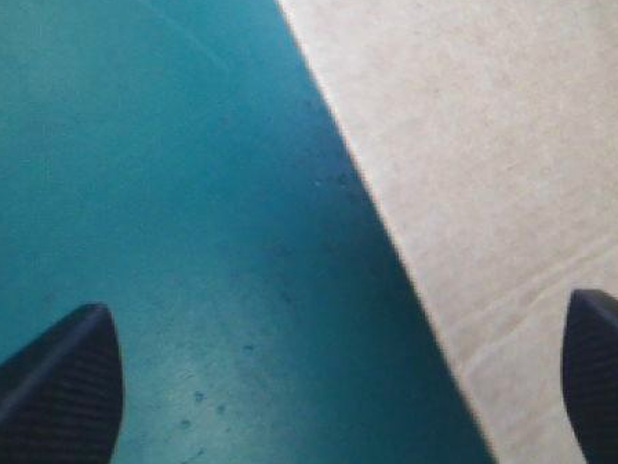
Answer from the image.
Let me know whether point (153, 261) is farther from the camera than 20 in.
no
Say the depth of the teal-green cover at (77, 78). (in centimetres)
Maybe 29.1 cm.
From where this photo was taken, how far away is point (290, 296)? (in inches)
Roughly 11.3 in from the viewpoint.
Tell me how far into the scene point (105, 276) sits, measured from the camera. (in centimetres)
Approximately 30.4 cm.
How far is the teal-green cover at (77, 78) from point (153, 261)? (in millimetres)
That's roughly 85 mm.
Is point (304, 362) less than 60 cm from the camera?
yes
